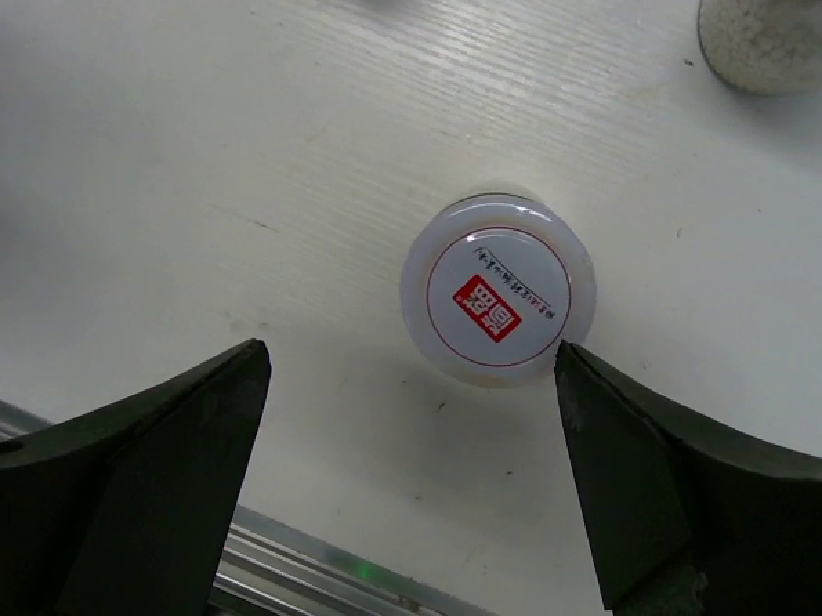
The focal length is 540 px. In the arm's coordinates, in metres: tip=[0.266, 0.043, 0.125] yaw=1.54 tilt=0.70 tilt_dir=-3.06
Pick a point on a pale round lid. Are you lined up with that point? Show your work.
Pale round lid: pixel (496, 285)
Spot straight below the gripper: (421, 330)
Offset right in the picture ≈ 0.024 m
Offset up in the picture ≈ 0.015 m
Picture right, in the arm's axes = (cos(yaw), sin(yaw)) = (cos(1.54), sin(1.54)) = (0.031, 1.000)
Picture up, in the arm's axes = (-sin(yaw), cos(yaw)) = (-1.000, 0.031)
Move = offset right × picture right + offset up × picture up = 0.024 × (0.031, 1.000) + 0.015 × (-1.000, 0.031) = (-0.014, 0.024) m
Target = tip + move = (0.266, 0.043) + (-0.014, 0.024) = (0.252, 0.067) m
Distance to move = √((-0.014)² + 0.024²) = 0.028 m
Lined up (within 0.02 m)? 0.028 ≥ 0.02, so no
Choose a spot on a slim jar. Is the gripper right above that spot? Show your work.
Slim jar: pixel (785, 18)
Spot straight below the gripper: (421, 330)
Offset right in the picture ≈ 0.117 m
Offset up in the picture ≈ 0.101 m
Picture right, in the arm's axes = (cos(yaw), sin(yaw)) = (cos(1.54), sin(1.54)) = (0.031, 1.000)
Picture up, in the arm's axes = (-sin(yaw), cos(yaw)) = (-1.000, 0.031)
Move = offset right × picture right + offset up × picture up = 0.117 × (0.031, 1.000) + 0.101 × (-1.000, 0.031) = (-0.097, 0.120) m
Target = tip + move = (0.266, 0.043) + (-0.097, 0.120) = (0.169, 0.163) m
Distance to move = √((-0.097)² + 0.120²) = 0.154 m
Lined up (within 0.02 m)? 0.154 ≥ 0.02, so no
